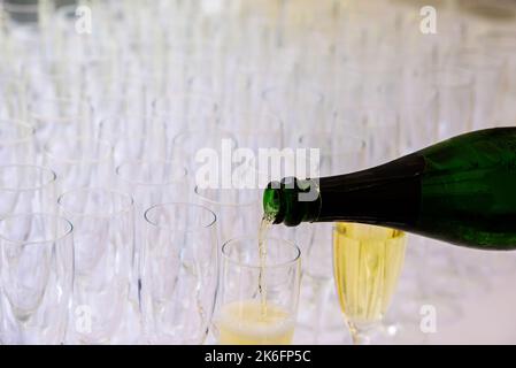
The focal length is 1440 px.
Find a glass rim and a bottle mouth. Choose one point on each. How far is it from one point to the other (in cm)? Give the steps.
Glass rim: at (256, 240), depth ≈ 100.8 cm
Bottle mouth: at (274, 202), depth ≈ 100.2 cm
Offset in the image plane ≈ 2.9 cm
Depth offset = 100.8 − 100.2 = 0.6 cm
Straight-line distance = √(offset in the image plane² + depth offset²) = √(2.9² + 0.6²) = 3.0 cm
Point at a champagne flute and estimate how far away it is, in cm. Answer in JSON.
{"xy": [178, 273], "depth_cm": 99.0}
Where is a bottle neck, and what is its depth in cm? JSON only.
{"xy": [353, 196], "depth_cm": 106.5}
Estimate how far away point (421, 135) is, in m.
1.399
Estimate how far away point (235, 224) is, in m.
1.091
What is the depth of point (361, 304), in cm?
111.0
